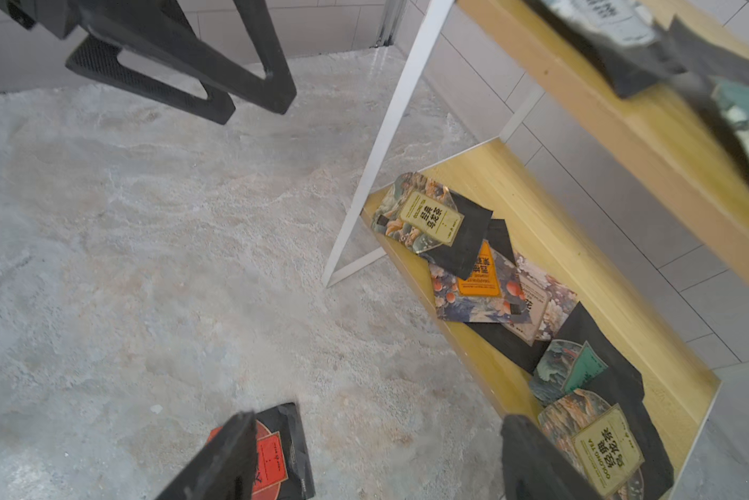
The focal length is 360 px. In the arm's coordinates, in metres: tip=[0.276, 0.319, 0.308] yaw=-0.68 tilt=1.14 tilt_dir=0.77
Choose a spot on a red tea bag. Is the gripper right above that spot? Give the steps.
Red tea bag: at (284, 456)
Going straight down, the gripper lands at: (290, 493)
Gap right in the picture ≈ -0.010 m
Gap up in the picture ≈ 0.027 m
Picture right, in the arm's axes = (cos(yaw), sin(yaw)) = (cos(-0.68), sin(-0.68)) = (0.778, -0.629)
Picture up, in the arm's axes = (-sin(yaw), cos(yaw)) = (0.629, 0.778)
Move = gap right × picture right + gap up × picture up = -0.010 × (0.778, -0.629) + 0.027 × (0.629, 0.778) = (0.009, 0.027) m
Goal = tip + move = (0.276, 0.319) + (0.009, 0.027) = (0.285, 0.346) m
Distance to move = √(0.009² + 0.027²) = 0.028 m
Lined up (within 0.02 m)? 0.028 ≥ 0.02, so no
